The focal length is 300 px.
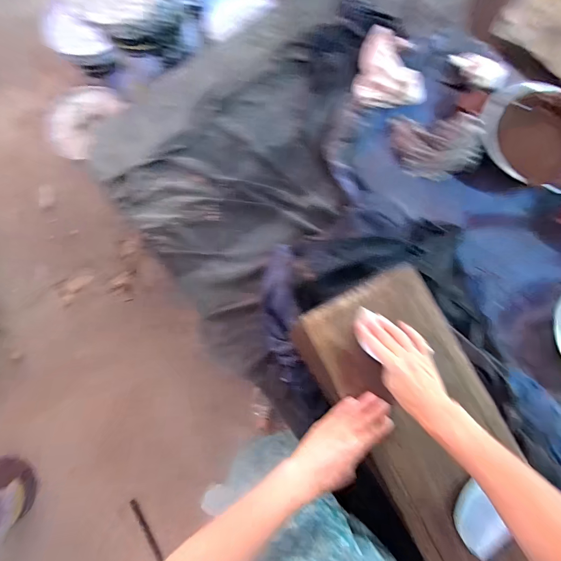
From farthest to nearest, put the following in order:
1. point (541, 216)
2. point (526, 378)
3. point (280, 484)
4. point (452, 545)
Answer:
1. point (541, 216)
2. point (526, 378)
3. point (452, 545)
4. point (280, 484)

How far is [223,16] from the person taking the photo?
1276 millimetres

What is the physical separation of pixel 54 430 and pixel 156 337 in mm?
517

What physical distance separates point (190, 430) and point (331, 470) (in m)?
1.072

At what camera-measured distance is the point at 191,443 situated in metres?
1.291

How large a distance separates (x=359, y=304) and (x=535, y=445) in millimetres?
419

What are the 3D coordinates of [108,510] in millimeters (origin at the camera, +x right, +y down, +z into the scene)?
(-629, 843, 1109)

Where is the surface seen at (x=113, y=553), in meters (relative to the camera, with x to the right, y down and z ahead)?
(-0.586, 0.960, 1.066)

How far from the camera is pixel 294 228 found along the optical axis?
0.676 meters

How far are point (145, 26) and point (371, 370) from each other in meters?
1.098

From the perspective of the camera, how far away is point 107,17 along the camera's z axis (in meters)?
0.846

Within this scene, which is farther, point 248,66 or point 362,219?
point 248,66

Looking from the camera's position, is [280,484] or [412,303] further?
[412,303]

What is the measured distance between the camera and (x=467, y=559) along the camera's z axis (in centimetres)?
46.3

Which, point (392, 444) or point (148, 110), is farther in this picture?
point (148, 110)

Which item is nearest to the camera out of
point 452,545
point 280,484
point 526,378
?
point 280,484

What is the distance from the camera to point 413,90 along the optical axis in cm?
73.6

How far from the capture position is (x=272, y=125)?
29.48 inches

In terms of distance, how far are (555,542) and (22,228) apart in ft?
5.934

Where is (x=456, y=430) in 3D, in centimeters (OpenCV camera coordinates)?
(22.1, 18.8, 38.1)

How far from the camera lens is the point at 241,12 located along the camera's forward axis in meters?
1.302

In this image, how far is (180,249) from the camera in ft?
2.227

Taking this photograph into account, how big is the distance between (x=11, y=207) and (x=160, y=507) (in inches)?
56.13
